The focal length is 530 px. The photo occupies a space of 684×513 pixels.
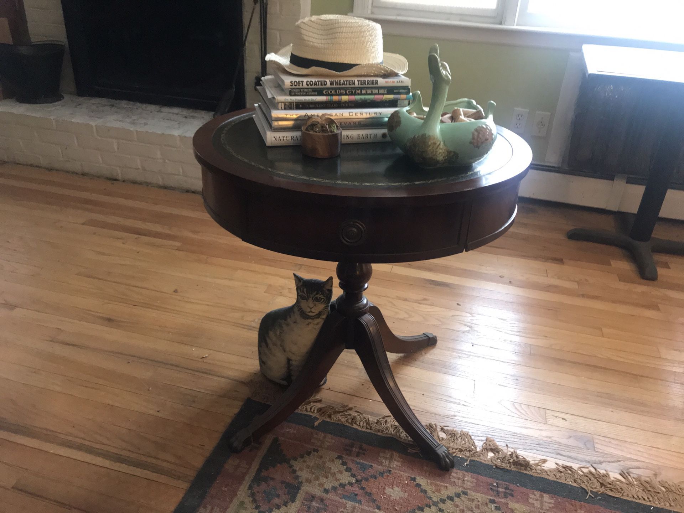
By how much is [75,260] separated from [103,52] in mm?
1392

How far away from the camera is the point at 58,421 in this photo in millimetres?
1279

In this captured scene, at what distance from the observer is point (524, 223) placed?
7.53ft

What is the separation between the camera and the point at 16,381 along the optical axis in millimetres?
1390

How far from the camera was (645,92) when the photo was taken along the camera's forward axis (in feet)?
6.48

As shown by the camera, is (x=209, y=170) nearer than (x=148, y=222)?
Yes

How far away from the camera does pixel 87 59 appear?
2779 mm

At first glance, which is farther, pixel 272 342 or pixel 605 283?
pixel 605 283

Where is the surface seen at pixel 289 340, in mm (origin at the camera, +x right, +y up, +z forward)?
(-126, -200, 1267)

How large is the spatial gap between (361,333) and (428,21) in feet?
5.20

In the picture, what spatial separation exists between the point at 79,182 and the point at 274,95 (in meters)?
1.93

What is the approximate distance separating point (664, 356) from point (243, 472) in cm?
124

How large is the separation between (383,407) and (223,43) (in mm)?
1951

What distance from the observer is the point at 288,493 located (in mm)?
1118

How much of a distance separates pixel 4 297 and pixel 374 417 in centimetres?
127

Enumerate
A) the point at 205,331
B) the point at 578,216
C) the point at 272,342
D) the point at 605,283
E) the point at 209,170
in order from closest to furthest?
1. the point at 209,170
2. the point at 272,342
3. the point at 205,331
4. the point at 605,283
5. the point at 578,216

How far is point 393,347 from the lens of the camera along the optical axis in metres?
1.47

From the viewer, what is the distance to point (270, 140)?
102 cm

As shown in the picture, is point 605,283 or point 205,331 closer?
point 205,331

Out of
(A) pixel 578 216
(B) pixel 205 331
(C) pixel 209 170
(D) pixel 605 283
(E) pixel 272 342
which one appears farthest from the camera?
(A) pixel 578 216

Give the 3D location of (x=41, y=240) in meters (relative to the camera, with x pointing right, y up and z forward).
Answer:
(-1.16, 0.06, 2.06)

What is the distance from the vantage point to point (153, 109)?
271cm

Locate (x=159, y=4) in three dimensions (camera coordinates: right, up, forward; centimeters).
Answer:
(-88, 122, 256)
